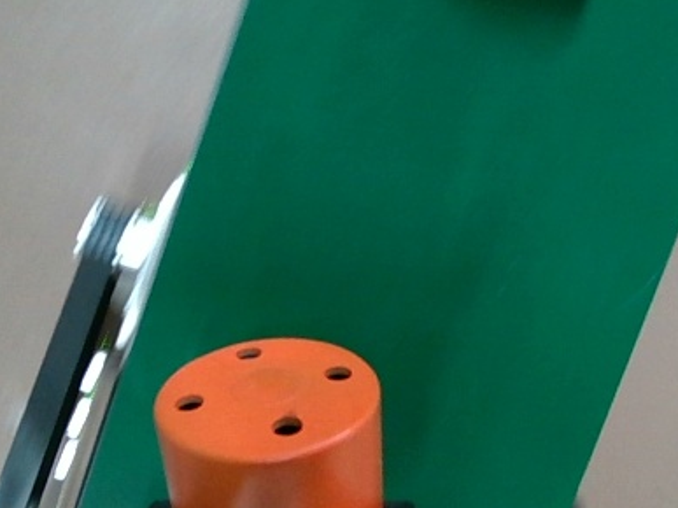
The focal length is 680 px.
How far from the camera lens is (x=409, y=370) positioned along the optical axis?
205mm

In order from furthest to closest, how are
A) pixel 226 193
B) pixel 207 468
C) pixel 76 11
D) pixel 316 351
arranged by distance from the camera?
1. pixel 76 11
2. pixel 226 193
3. pixel 316 351
4. pixel 207 468

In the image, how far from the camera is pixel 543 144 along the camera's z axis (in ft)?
0.669

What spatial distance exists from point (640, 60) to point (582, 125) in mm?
26

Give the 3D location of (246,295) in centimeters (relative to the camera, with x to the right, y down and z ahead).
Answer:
(-2.7, 1.2, 19.7)

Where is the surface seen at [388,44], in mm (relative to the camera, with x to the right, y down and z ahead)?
(14, -60, 197)

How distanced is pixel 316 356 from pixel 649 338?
0.199 meters

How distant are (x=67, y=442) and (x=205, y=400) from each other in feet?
0.305

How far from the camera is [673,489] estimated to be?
11.81 inches

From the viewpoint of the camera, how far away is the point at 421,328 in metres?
0.204

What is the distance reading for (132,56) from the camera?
0.832 feet

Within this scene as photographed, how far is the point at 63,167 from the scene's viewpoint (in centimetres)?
25.3

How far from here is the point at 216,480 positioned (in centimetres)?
12.4

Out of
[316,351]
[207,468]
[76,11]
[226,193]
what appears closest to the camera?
[207,468]

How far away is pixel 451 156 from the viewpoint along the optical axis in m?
0.201

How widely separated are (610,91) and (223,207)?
12.0 cm

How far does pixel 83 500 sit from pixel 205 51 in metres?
0.163

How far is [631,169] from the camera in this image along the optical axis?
20.7 cm

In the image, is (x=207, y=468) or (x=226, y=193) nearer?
(x=207, y=468)

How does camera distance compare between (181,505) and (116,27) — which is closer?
(181,505)

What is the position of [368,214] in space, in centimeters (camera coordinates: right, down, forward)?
(0.9, -1.1, 20.0)

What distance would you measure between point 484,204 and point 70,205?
0.153 meters
